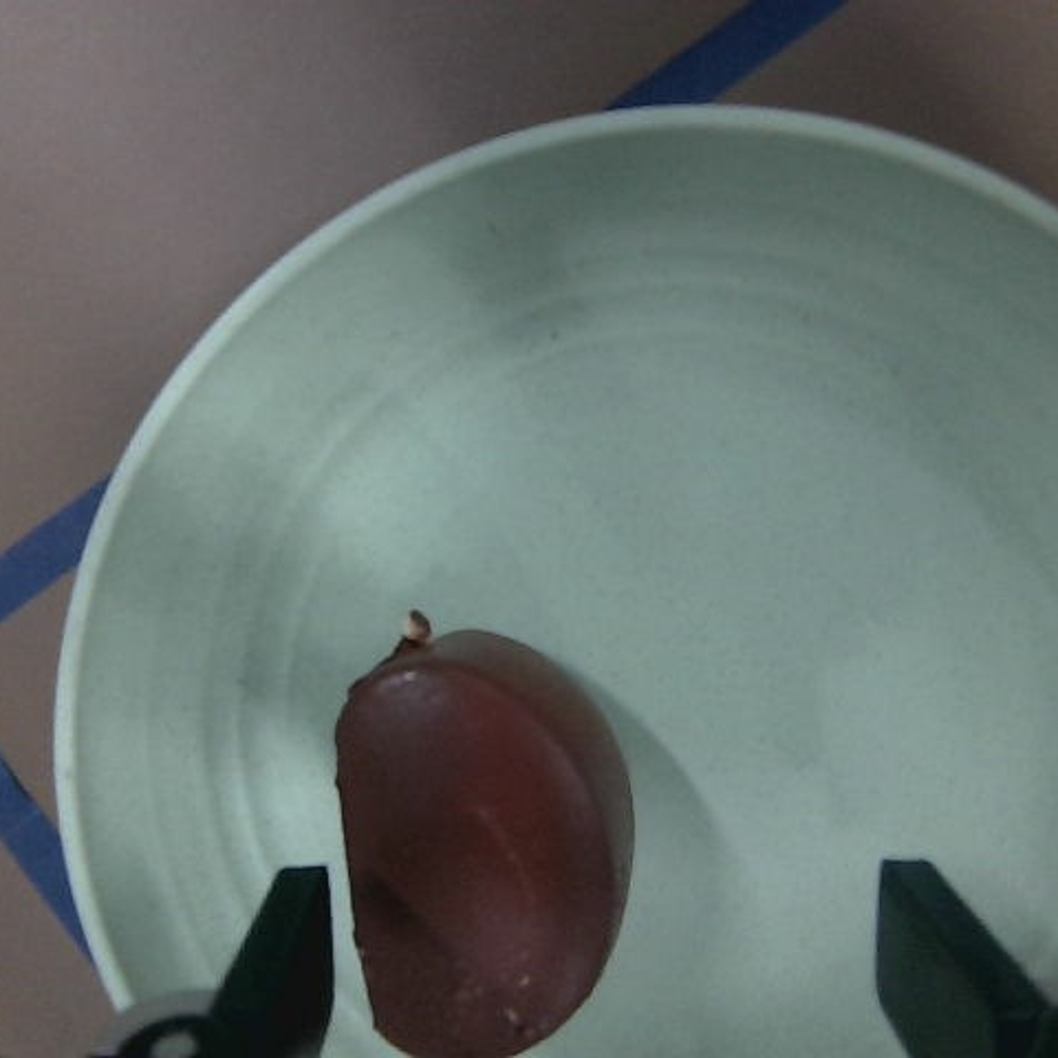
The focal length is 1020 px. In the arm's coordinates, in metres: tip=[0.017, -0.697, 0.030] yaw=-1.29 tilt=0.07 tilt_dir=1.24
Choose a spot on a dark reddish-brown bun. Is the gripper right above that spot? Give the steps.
Dark reddish-brown bun: at (483, 849)
Where the gripper would land: (598, 898)
Gap right in the image ≈ -0.017 m
Gap up in the image ≈ 0.014 m
Image right, in the arm's axes = (cos(yaw), sin(yaw)) = (cos(-1.29), sin(-1.29)) = (0.277, -0.961)
Image up, in the arm's axes = (-sin(yaw), cos(yaw)) = (0.961, 0.277)
Move = gap right * image right + gap up * image up = -0.017 * (0.277, -0.961) + 0.014 * (0.961, 0.277) = (0.009, 0.020) m
New position = tip + move = (0.017, -0.697) + (0.009, 0.020) = (0.026, -0.677) m
Distance to move = sqrt(0.009^2 + 0.020^2) = 0.022 m
Lined up (within 0.02 m)? 0.022 >= 0.02, so no
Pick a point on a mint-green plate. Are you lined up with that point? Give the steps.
Mint-green plate: at (799, 441)
Where the gripper would land: (598, 898)
Gap right in the image ≈ 0.035 m
Gap up in the image ≈ 0.072 m
Image right, in the arm's axes = (cos(yaw), sin(yaw)) = (cos(-1.29), sin(-1.29)) = (0.277, -0.961)
Image up, in the arm's axes = (-sin(yaw), cos(yaw)) = (0.961, 0.277)
Move = gap right * image right + gap up * image up = 0.035 * (0.277, -0.961) + 0.072 * (0.961, 0.277) = (0.079, -0.014) m
New position = tip + move = (0.017, -0.697) + (0.079, -0.014) = (0.096, -0.711) m
Distance to move = sqrt(0.079^2 + (-0.014)^2) = 0.080 m
Lined up (within 0.02 m)? 0.080 >= 0.02, so no
